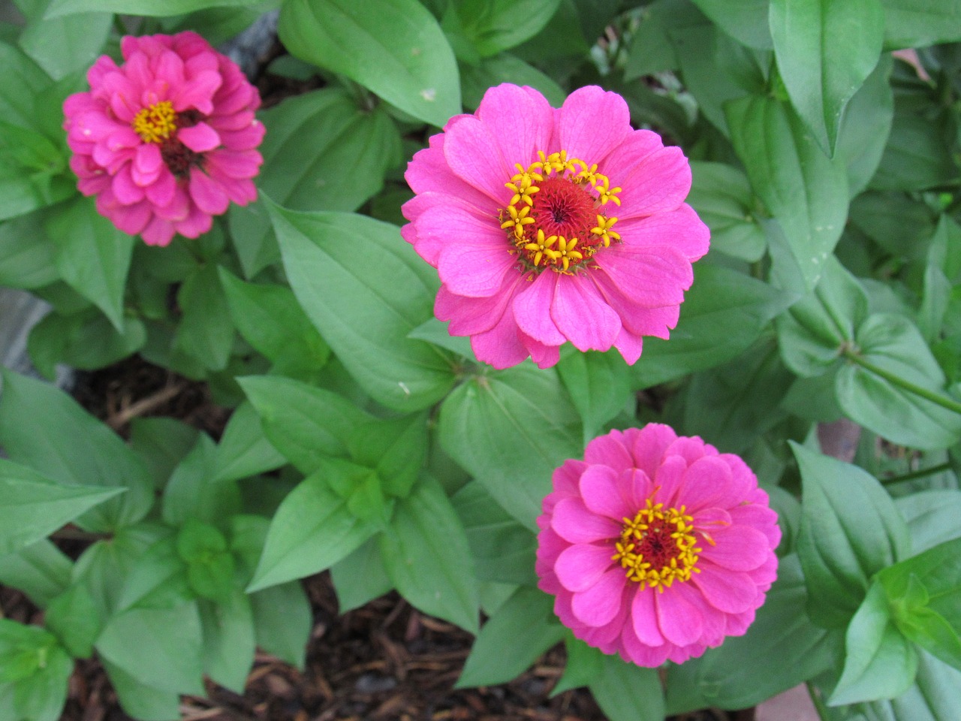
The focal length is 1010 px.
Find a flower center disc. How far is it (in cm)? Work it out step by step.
Location: (558, 212)
Endpoints: (534, 272), (579, 160)
Size in the image = √((579 − 534)² + (272 − 160)²) = 121 px
True size ≈ 2.7 cm
Depth = focal length × true size / size in the image = 1010 × 2.7 / 121 = 22.5 cm
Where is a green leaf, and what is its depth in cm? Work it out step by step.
Location: (366, 303)
Endpoints: (308, 213), (432, 404)
Size in the image = √((432 − 308)² + (404 − 213)²) = 228 px
True size ≈ 6.2 cm
Depth = focal length × true size / size in the image = 1010 × 6.2 / 228 = 27.5 cm
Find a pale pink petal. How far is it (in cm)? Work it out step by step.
Location: (583, 524)
Endpoints: (553, 511), (616, 538)
Size in the image = √((616 − 553)² + (538 − 511)²) = 69 px
True size ≈ 1.7 cm
Depth = focal length × true size / size in the image = 1010 × 1.7 / 69 = 24.9 cm
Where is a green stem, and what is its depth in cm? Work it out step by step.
Location: (917, 474)
Endpoints: (881, 481), (950, 466)
Size in the image = √((950 − 881)² + (481 − 466)²) = 71 px
True size ≈ 2.4 cm
Depth = focal length × true size / size in the image = 1010 × 2.4 / 71 = 34.1 cm
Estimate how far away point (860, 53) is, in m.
0.250
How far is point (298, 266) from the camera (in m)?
0.264
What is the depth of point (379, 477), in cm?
28.7
